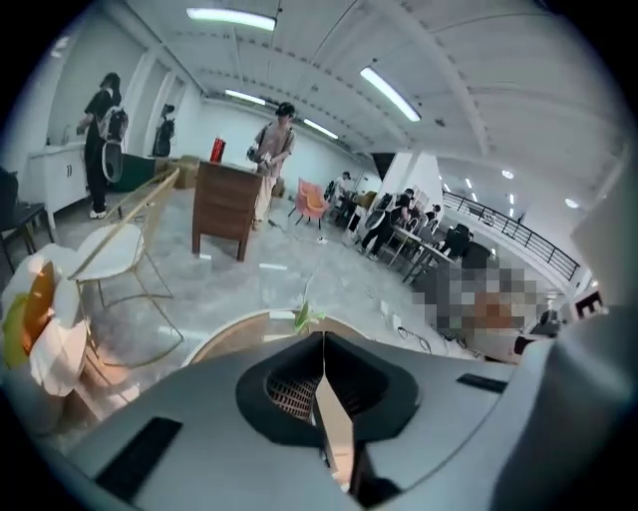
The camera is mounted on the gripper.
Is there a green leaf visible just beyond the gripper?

Yes, a green leaf is visible just beyond the gripper.

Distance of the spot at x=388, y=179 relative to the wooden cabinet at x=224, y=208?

3.92 metres

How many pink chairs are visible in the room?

One pink chair.

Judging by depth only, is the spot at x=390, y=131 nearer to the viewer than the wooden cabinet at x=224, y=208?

No

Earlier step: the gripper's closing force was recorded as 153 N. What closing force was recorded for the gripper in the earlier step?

The recorded closing force was 153 N.

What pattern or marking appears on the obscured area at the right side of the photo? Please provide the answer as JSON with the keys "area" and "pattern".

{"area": "obscured area at the right side", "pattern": "pixelated mosaic of square blocks"}

